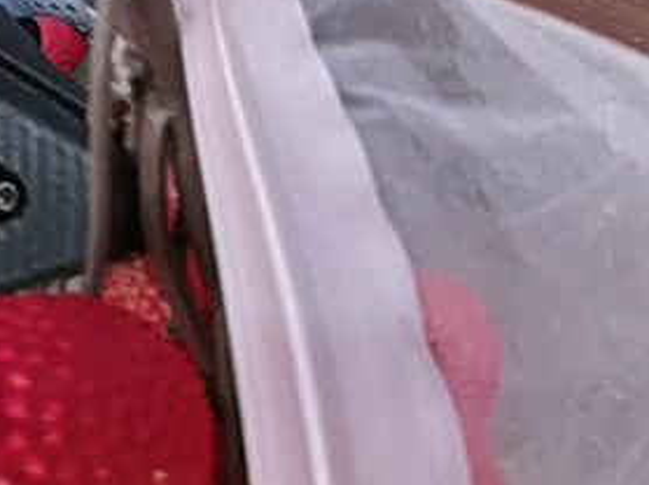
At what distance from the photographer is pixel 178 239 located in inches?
3.93

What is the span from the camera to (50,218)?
10.7cm

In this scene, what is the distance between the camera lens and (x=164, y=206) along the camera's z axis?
0.10 m

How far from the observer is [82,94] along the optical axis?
12.1cm

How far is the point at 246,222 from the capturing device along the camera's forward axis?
3.03 inches

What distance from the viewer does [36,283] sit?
0.11 m

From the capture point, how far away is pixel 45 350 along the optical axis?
0.07 meters

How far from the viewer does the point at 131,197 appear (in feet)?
0.33

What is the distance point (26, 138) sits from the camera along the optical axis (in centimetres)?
10.6
